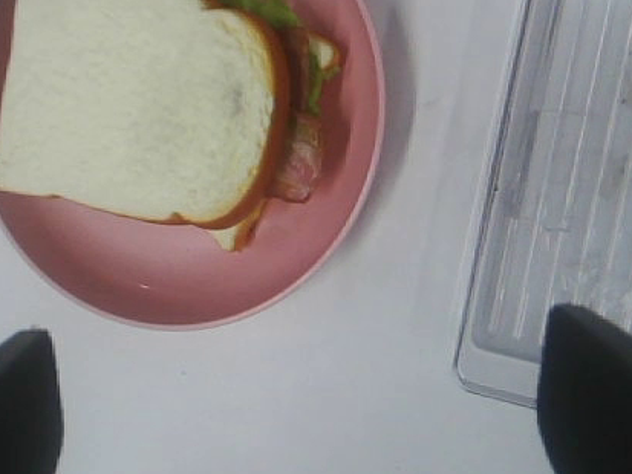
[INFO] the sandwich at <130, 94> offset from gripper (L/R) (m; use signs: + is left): +0.068
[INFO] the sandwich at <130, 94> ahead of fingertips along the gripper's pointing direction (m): 0.236
